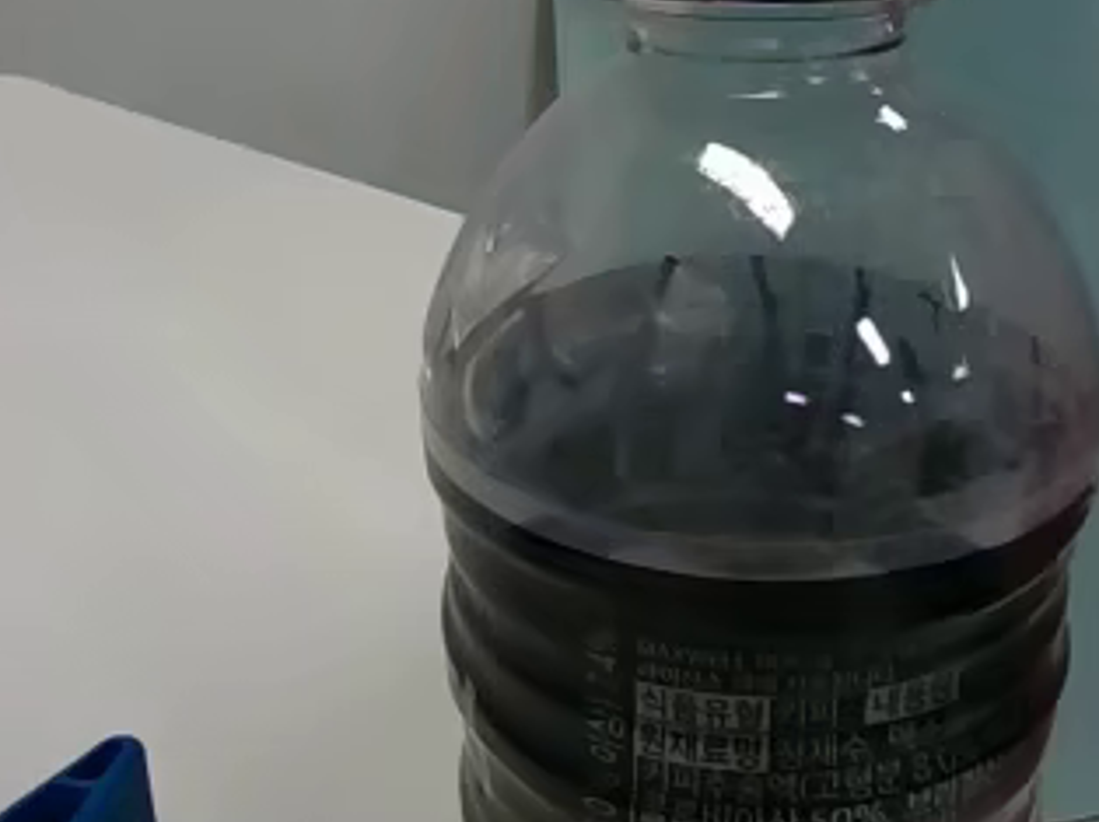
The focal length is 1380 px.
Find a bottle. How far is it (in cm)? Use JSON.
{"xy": [761, 459], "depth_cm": 11.1}
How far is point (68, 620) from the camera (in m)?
0.303
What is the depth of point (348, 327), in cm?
44.1
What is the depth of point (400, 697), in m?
0.280
